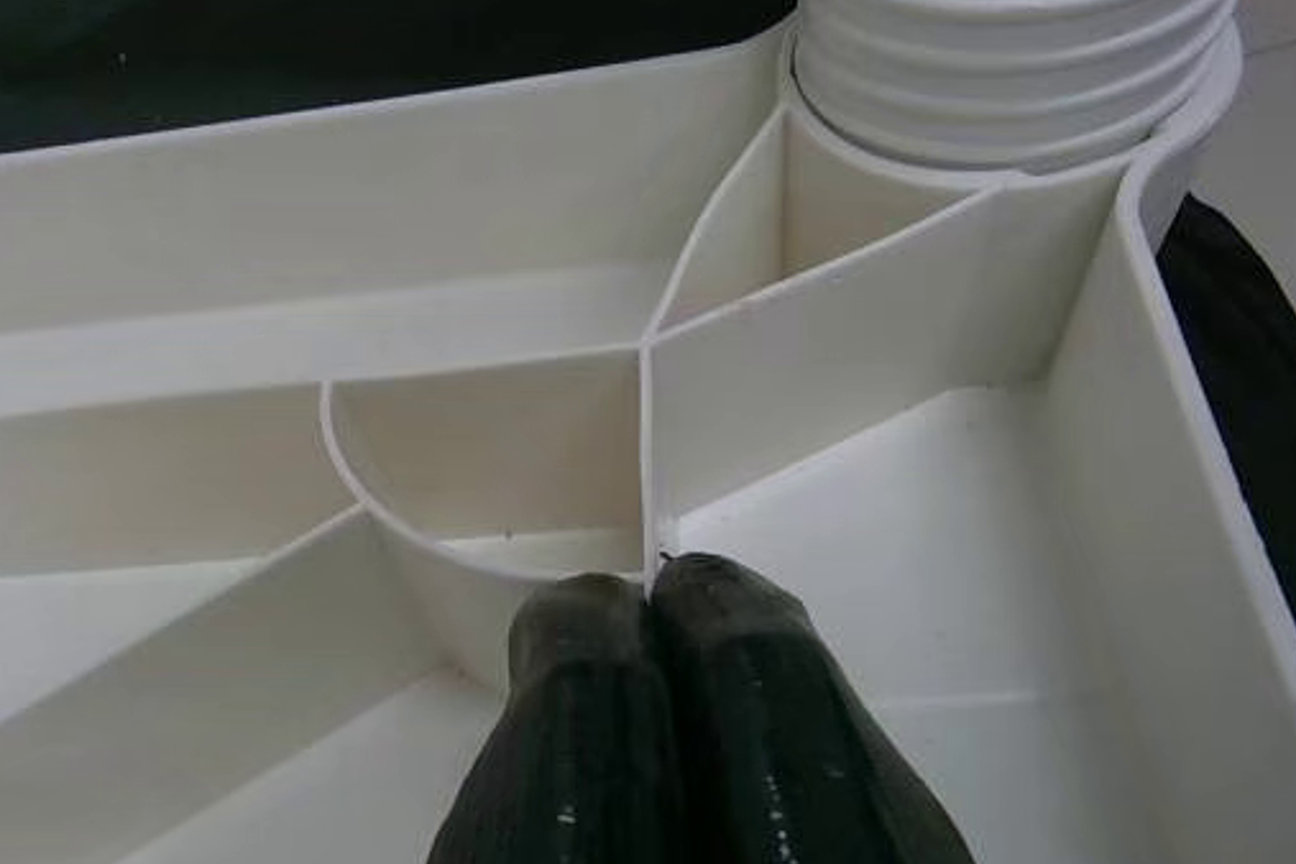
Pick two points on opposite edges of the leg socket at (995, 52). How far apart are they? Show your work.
Actual size: about 5.2 cm
Edge pixels: (793, 52), (1212, 52)
Size in pixels = 1212 - 793 = 419 px
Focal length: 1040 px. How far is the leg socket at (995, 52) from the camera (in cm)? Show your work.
Depth = focal length * actual size / size in pixels = 1040 * 5.2 / 419 = 12.9 cm
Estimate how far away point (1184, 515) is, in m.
0.112
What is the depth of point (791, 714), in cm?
6.4
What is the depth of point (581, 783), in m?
0.061
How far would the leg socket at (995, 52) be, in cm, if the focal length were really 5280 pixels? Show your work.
Depth = focal length * actual size / size in pixels = 5280 * 5.2 / 419 = 65.5 cm
